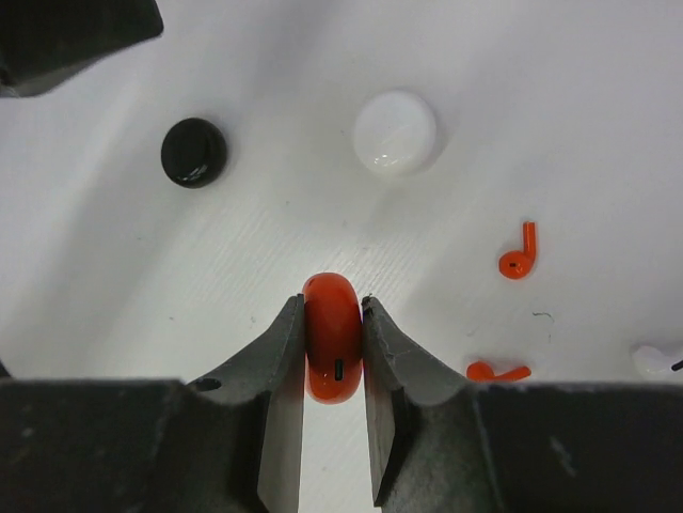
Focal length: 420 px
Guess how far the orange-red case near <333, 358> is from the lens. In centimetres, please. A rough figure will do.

13 centimetres

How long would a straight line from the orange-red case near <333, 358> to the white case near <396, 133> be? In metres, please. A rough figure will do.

0.15 metres

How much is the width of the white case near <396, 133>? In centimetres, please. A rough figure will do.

5 centimetres

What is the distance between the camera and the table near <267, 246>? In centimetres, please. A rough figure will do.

28 centimetres

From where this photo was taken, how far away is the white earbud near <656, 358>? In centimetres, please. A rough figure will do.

20 centimetres

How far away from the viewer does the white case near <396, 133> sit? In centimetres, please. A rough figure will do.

23 centimetres

